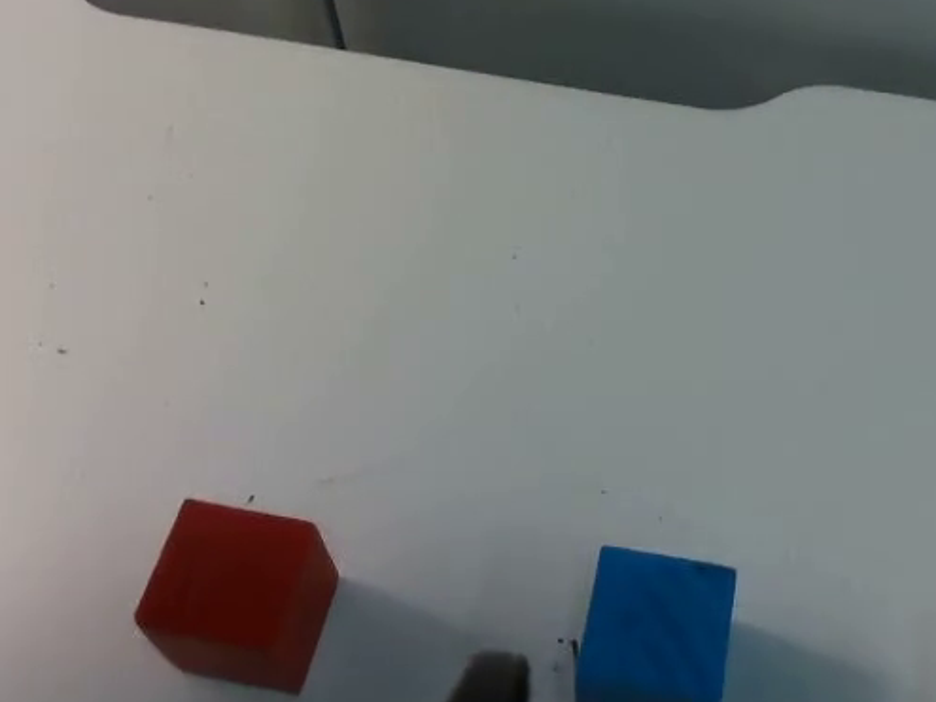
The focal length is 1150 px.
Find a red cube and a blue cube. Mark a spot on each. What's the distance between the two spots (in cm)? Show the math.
Red cube: at (241, 589), depth ~ 40.1 cm
Blue cube: at (657, 632), depth ~ 39.1 cm
Offset across the image ~ 14.4 cm
Depth offset = 40.1 - 39.1 = 1.0 cm
Total distance = sqrt(offset across the image**2 + depth offset**2) = sqrt(14.4**2 + 1.0**2) = 14.4 cm
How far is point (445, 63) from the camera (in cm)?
67.7
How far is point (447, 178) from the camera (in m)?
0.57
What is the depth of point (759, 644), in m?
0.44
